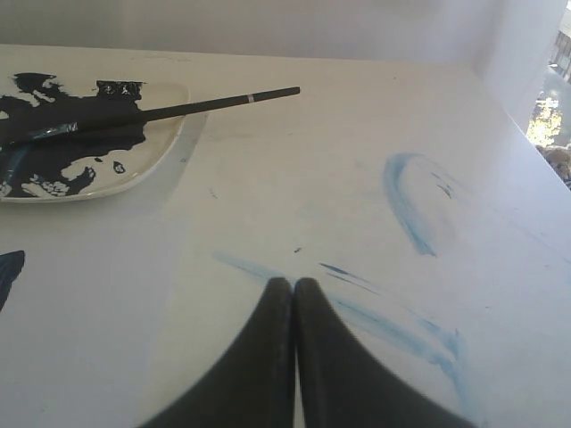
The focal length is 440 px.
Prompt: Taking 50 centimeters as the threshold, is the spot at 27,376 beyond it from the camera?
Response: no

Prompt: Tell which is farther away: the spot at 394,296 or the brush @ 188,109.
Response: the brush @ 188,109

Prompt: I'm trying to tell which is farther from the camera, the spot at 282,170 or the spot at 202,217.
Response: the spot at 282,170

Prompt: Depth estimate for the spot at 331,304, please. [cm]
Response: roughly 30.4 centimeters

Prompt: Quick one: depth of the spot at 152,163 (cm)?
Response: roughly 41.4 centimeters

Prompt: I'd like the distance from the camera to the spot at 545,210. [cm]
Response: roughly 40.0 centimeters

